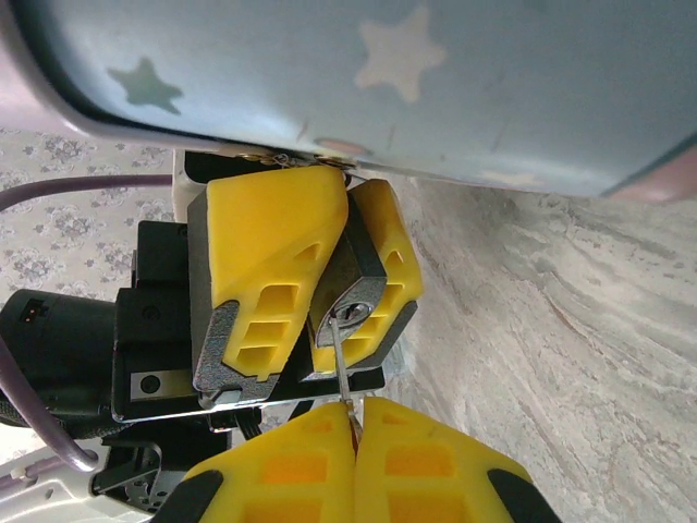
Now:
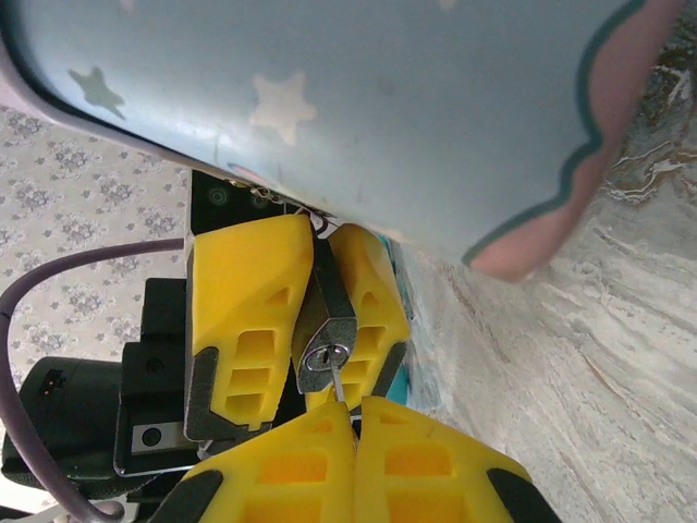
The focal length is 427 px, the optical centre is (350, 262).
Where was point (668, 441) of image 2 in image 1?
[630, 377]
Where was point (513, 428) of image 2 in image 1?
[473, 382]
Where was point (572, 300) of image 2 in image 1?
[536, 238]
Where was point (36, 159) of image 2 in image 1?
out of view
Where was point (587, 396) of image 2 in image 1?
[549, 339]
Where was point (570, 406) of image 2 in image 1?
[531, 353]
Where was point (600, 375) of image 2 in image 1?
[563, 315]
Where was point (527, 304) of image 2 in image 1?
[490, 249]
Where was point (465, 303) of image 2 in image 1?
[428, 258]
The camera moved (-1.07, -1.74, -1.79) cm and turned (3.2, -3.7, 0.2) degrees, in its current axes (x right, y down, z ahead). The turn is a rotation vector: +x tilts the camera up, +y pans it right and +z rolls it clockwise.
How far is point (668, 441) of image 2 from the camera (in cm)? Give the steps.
Same point in image 1: (630, 377)
Lens distortion: small
Without the rotation = (630, 377) rotated by (-3.2, 3.7, -0.2) degrees = (677, 408)
Shift in y = 408 − 441 = -33 px
Pixels from centre = 408 − 262 = 146 px
Depth = (focal length × move down − pixels from centre × move ahead) ÷ shift = (427 × (-1.74) − 146 × (-1.79)) ÷ (-33) = (-742.98 − (-261.34)) ÷ (-33) = -481.64 ÷ (-33) = 14.6 cm
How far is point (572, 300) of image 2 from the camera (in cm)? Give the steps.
Same point in image 1: (536, 238)
Lens distortion: small
Without the rotation = (536, 238) rotated by (-3.2, 3.7, -0.2) degrees = (569, 261)
Shift in y = 261 − 300 = -39 px
Pixels from centre = 261 − 262 = -1 px
Depth = (focal length × move down − pixels from centre × move ahead) ÷ shift = (427 × (-1.74) − (-1) × (-1.79)) ÷ (-39) = (-742.98 − 1.79) ÷ (-39) = -744.77 ÷ (-39) = 19.1 cm
